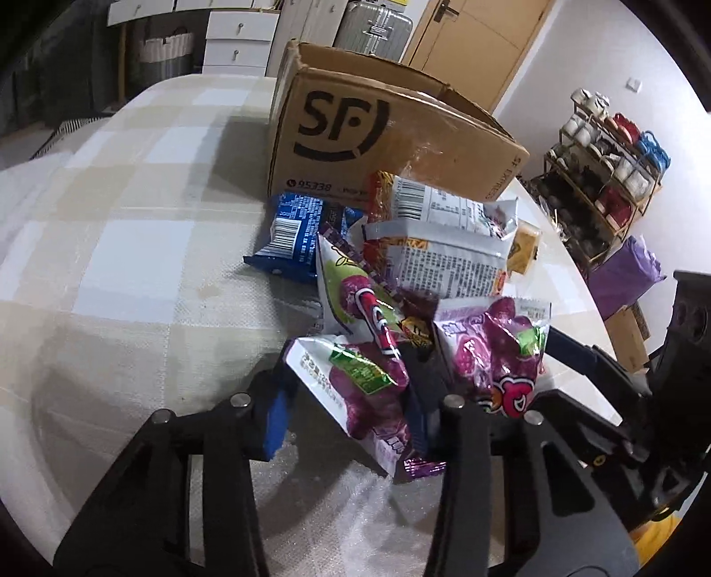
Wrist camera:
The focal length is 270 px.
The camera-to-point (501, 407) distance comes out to 4.6 inches.
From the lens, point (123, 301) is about 5.3 inches away.
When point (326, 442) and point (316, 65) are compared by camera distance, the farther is point (316, 65).
